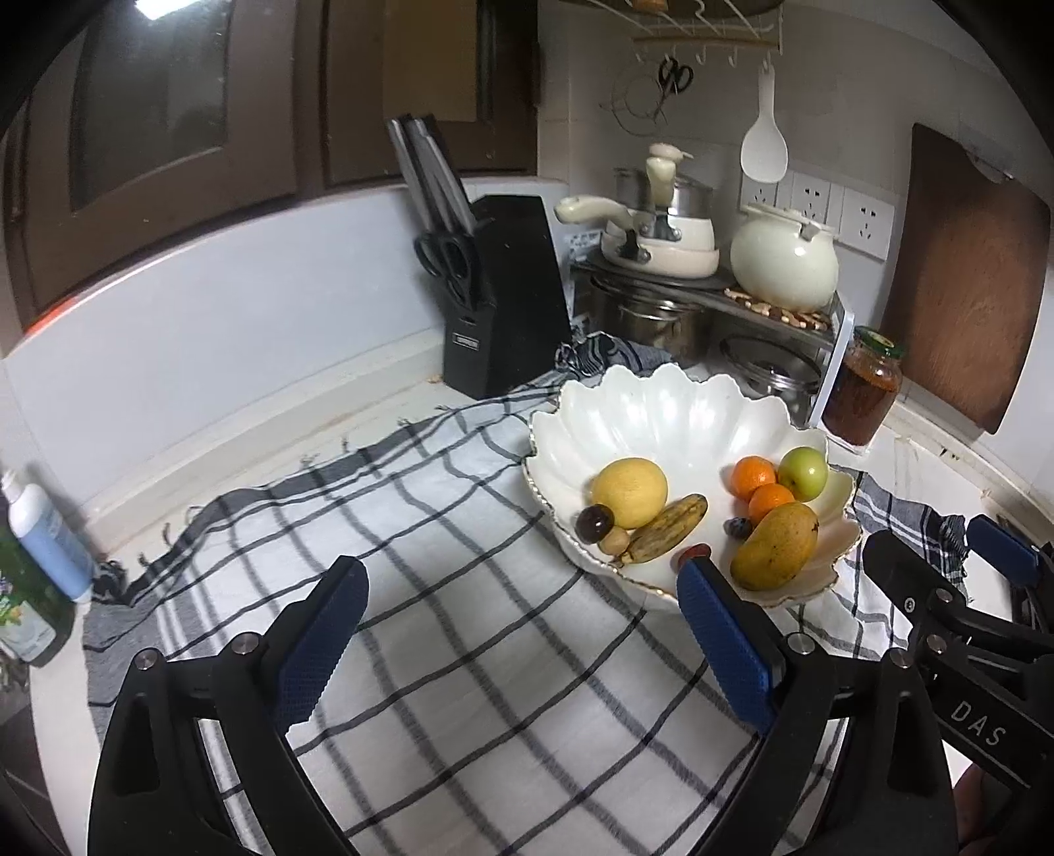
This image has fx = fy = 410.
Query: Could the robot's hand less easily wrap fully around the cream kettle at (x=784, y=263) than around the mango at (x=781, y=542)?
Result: yes
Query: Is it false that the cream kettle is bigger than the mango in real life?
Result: no
